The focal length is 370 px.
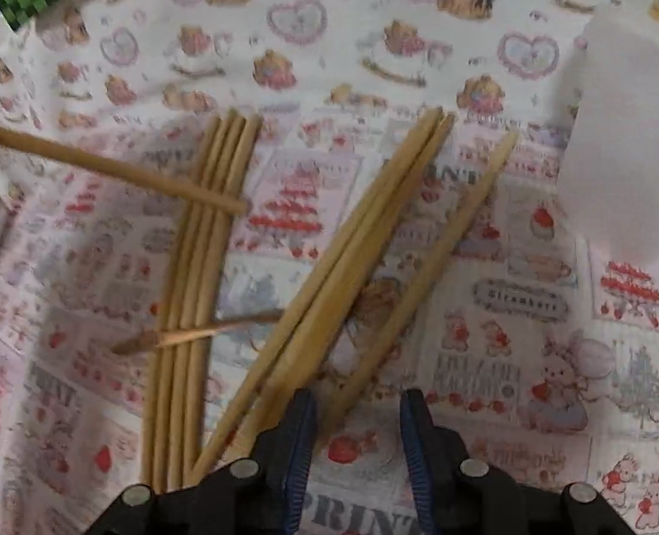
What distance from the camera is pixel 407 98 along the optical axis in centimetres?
20.9

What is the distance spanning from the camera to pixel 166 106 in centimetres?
24.6

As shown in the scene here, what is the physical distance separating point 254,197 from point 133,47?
155 millimetres

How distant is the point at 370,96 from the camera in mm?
214

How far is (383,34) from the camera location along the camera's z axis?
17.3 cm

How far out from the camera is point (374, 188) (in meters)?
0.175

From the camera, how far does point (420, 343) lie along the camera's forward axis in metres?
0.134

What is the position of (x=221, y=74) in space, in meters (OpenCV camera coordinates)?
(-0.075, -0.132, 0.216)

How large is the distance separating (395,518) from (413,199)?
13.9 centimetres

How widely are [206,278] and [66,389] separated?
0.328 ft

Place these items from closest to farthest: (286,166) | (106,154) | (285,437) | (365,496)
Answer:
(285,437) < (365,496) < (286,166) < (106,154)

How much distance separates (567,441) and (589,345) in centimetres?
4.2

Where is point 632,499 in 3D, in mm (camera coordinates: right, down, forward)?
(118, 88, 82)

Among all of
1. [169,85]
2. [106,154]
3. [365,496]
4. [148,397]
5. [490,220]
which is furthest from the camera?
[106,154]

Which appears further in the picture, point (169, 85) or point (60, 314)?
point (169, 85)

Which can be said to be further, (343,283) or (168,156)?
(168,156)

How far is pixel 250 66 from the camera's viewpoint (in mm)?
208

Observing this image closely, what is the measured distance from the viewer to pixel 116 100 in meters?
0.239

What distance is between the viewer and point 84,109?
0.248 metres

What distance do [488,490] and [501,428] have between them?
60 mm

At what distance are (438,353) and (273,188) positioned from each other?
4.68 inches

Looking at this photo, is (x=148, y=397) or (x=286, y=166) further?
(x=286, y=166)

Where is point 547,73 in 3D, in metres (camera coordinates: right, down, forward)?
(0.121, -0.116, 0.160)
